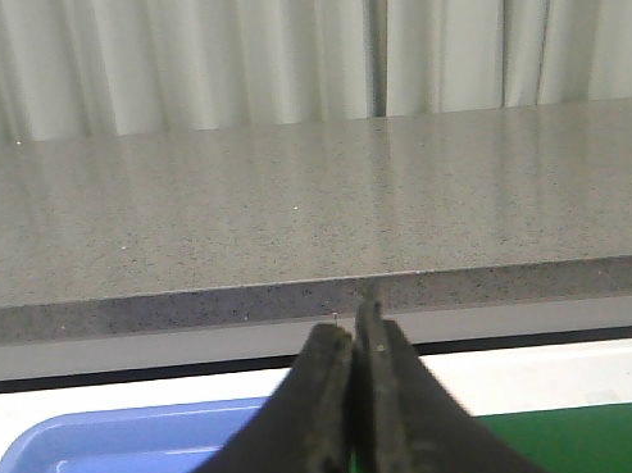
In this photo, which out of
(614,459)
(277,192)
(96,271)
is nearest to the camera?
(614,459)

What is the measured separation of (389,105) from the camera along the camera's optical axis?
116.6 centimetres

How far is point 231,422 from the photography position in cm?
53.2

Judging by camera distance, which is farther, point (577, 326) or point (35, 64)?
point (35, 64)

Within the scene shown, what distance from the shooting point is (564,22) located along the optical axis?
1.090 m

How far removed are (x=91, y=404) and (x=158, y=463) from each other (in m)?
0.118

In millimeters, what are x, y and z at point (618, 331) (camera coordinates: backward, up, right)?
(-623, -96, 305)

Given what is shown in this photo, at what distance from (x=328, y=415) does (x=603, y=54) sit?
123.4cm

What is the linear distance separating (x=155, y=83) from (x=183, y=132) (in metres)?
0.099

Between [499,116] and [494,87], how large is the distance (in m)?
0.068

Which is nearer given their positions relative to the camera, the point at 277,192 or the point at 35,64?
the point at 277,192

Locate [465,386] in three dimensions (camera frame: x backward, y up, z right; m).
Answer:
(-0.580, -0.139, 0.139)

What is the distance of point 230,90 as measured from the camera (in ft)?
3.821

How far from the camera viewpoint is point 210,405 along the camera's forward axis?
1.765ft

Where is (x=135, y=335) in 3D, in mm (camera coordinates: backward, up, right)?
(-618, -94, -172)

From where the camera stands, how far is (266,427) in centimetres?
8.3

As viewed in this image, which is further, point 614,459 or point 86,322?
point 86,322

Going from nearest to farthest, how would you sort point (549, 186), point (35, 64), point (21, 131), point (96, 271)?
point (96, 271) < point (549, 186) < point (35, 64) < point (21, 131)

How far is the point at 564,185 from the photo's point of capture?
759 mm

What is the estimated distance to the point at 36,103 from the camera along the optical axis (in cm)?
114.3

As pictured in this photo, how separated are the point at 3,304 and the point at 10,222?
237mm

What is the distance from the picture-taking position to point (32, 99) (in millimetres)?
1139

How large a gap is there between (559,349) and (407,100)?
666 millimetres
